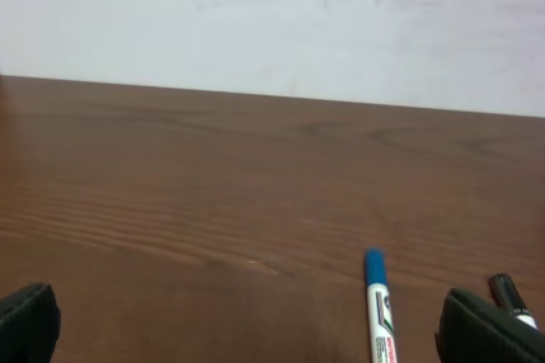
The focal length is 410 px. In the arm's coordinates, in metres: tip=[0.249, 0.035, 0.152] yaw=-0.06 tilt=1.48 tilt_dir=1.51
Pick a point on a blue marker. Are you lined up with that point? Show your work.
Blue marker: at (380, 321)
Going straight down, the gripper lands: below the picture
Error right in the picture ≈ 0.090 m
Error up in the picture ≈ 0.112 m
Picture right, in the arm's axes = (cos(yaw), sin(yaw)) = (cos(-0.06), sin(-0.06)) = (0.998, -0.060)
Picture up, in the arm's axes = (-sin(yaw), cos(yaw)) = (0.060, 0.998)
Move = error right * picture right + error up * picture up = 0.090 * (0.998, -0.060) + 0.112 * (0.060, 0.998) = (0.097, 0.106) m
Target = tip + move = (0.249, 0.035) + (0.097, 0.106) = (0.346, 0.141) m
Length of the move = sqrt(0.097^2 + 0.106^2) = 0.144 m
Lined up (within 0.02 m)? 0.144 >= 0.02, so no
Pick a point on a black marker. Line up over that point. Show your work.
Black marker: at (513, 296)
Going straight down, the gripper lands: below the picture
Error right in the picture ≈ 0.193 m
Error up in the picture ≈ 0.135 m
Picture right, in the arm's axes = (cos(yaw), sin(yaw)) = (cos(-0.06), sin(-0.06)) = (0.998, -0.060)
Picture up, in the arm's axes = (-sin(yaw), cos(yaw)) = (0.060, 0.998)
Move = error right * picture right + error up * picture up = 0.193 * (0.998, -0.060) + 0.135 * (0.060, 0.998) = (0.201, 0.123) m
Target = tip + move = (0.249, 0.035) + (0.201, 0.123) = (0.450, 0.158) m
Length of the move = sqrt(0.201^2 + 0.123^2) = 0.236 m
Lined up before moving (within 0.02 m)? 0.236 >= 0.02, so no
